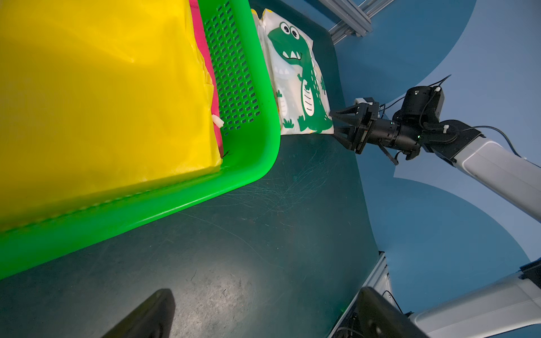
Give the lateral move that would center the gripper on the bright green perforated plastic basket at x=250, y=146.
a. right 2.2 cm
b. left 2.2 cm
b
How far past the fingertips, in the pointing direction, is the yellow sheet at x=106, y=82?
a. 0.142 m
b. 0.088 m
b
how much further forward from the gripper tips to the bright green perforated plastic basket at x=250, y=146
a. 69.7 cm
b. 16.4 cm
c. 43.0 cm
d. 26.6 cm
b
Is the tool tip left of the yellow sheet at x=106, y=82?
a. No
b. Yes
a
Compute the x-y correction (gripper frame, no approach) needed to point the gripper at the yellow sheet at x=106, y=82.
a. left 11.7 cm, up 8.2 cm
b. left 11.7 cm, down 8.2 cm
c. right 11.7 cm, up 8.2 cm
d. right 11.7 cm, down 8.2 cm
a
